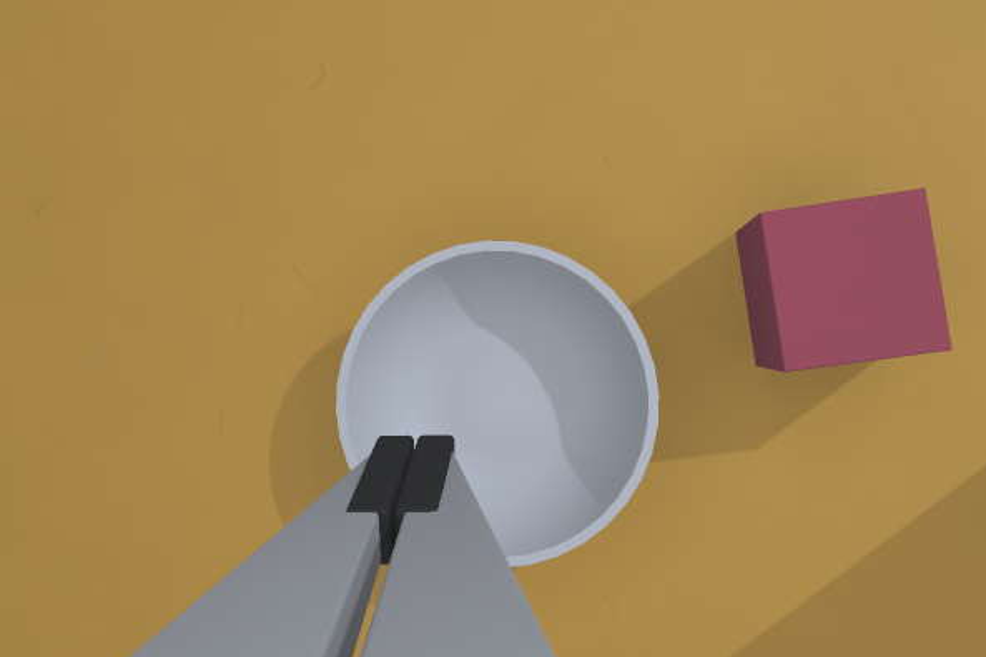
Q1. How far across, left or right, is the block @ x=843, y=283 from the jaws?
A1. 10.6 cm to the right

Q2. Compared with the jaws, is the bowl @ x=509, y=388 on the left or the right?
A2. right

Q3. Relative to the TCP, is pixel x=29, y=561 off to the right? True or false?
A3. false

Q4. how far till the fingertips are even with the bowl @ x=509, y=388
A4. roughly 10.9 cm

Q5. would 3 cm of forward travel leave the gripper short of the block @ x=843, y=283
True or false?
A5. true

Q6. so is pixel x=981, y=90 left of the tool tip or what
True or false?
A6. false

